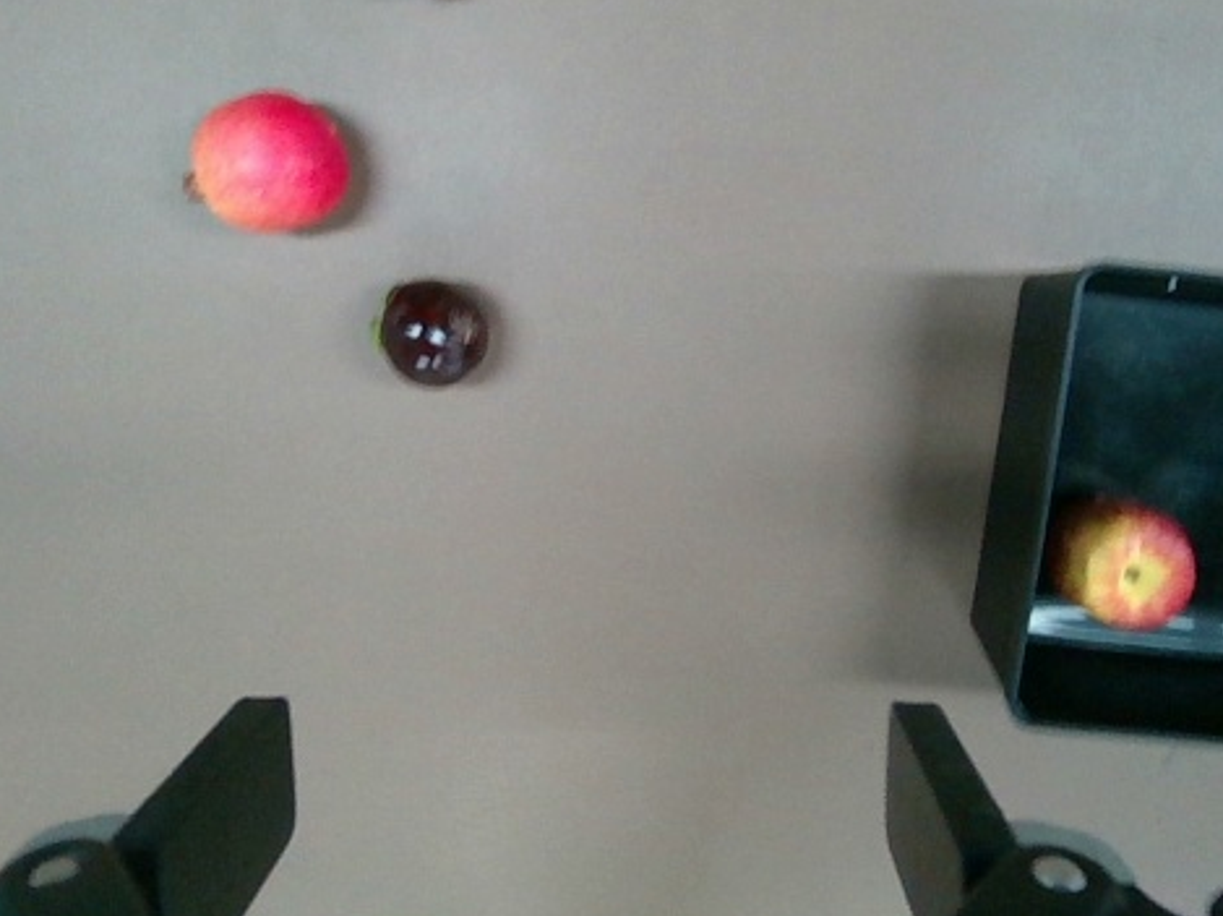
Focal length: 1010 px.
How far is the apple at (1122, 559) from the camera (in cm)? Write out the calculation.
Real span ≈ 6.9 cm
Opposite edges: (1113, 624), (1131, 500)
Apparent span = √((1131 − 1113)² + (624 − 500)²) = 125 px
Distance from the camera = focal length × real span ÷ apparent span = 1010 × 6.9 ÷ 125 = 55.8 cm
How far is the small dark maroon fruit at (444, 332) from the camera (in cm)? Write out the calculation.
Real span ≈ 5.9 cm
Opposite edges: (379, 332), (488, 332)
Apparent span = 488 − 379 = 109 px
Distance from the camera = focal length × real span ÷ apparent span = 1010 × 5.9 ÷ 109 = 54.7 cm
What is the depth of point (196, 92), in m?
0.578
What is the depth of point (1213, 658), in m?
0.614
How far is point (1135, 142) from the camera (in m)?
0.574
